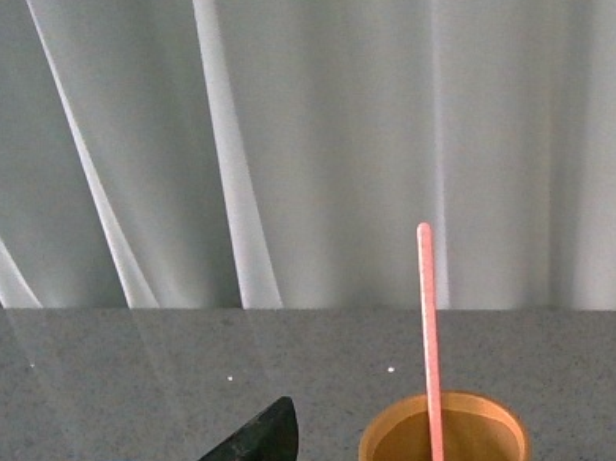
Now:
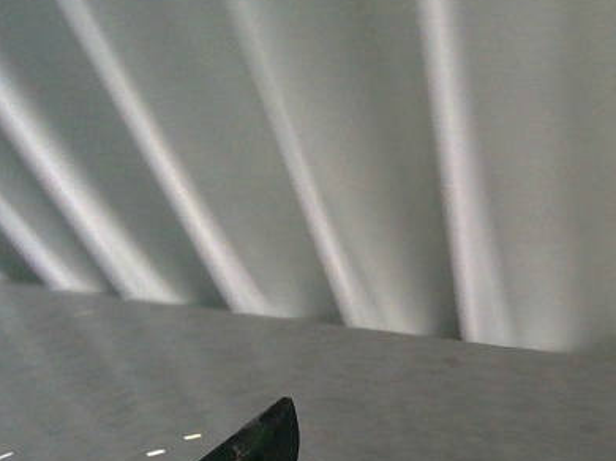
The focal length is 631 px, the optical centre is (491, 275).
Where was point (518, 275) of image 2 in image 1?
[280, 233]
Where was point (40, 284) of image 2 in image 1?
out of view
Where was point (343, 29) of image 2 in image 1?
[123, 17]
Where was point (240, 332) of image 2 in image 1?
[5, 322]
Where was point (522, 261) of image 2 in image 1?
[282, 219]
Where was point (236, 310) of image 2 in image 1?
[4, 305]
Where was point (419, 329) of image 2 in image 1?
[195, 304]
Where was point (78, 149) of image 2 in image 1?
out of view
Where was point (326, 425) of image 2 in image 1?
[97, 378]
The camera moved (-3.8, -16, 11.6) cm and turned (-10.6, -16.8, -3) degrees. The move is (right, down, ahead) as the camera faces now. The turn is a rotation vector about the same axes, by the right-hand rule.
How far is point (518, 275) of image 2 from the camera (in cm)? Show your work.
Match in image 1: (280, 233)
Lens distortion: small
With the camera's turn undone = (280, 233) rotated by (10.6, 16.8, 3) degrees = (475, 111)
Parallax in y = 111 - 275 = -164 px
Pixels from centre = 111 - 275 = -164 px
Depth = (focal length * move down - pixels from centre * move ahead) / parallax = (631 * (-16) - (-164) * 11.6) / (-164) = (-10096 - (-1902.4)) / (-164) = -8193.6 / (-164) = 50.0 cm
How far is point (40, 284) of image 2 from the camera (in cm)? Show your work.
Match in image 1: out of view, so can't triangulate
Depth by eye: about 76.0 cm
